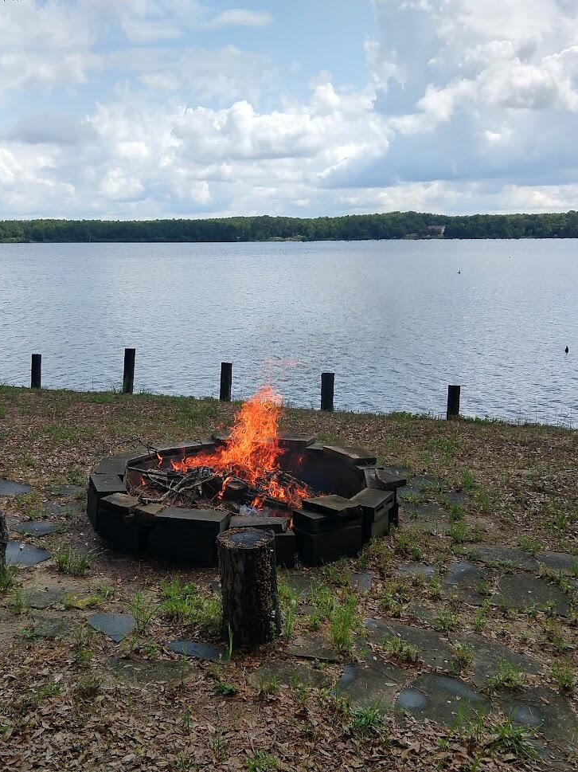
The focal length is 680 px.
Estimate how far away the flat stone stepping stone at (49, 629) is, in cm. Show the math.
Edges: (29, 628), (69, 628)
Real size: about 29.9 cm
Size in pixels = 69 - 29 = 40 px
Depth = focal length * real size / size in pixels = 680 * 29.9 / 40 = 508.3 cm
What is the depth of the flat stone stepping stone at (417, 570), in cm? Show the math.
Edges: (396, 569), (434, 570)
Real size: about 36.1 cm
Size in pixels = sqrt((434 - 396)^2 + (570 - 569)^2) = 38 px
Depth = focal length * real size / size in pixels = 680 * 36.1 / 38 = 646.0 cm
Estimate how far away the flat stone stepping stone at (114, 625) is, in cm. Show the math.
Edges: (88, 624), (136, 624)
Real size: about 36.4 cm
Size in pixels = 136 - 88 = 48 px
Depth = focal length * real size / size in pixels = 680 * 36.4 / 48 = 515.7 cm
